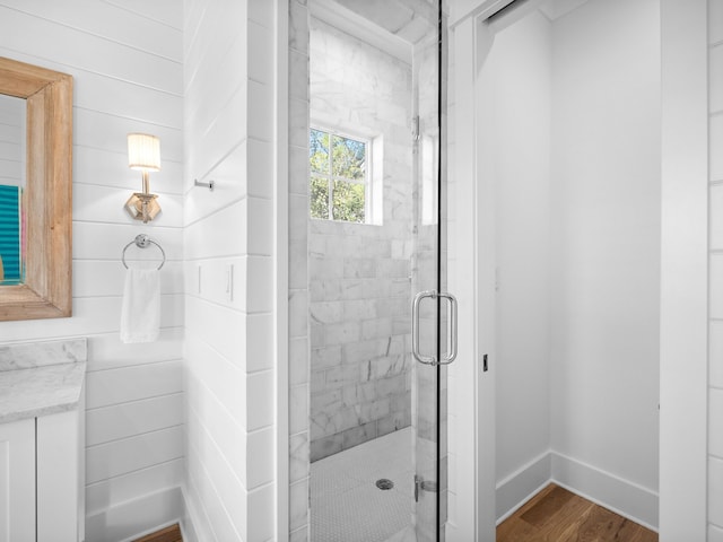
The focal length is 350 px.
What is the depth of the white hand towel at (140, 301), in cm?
147.5
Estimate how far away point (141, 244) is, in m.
1.57
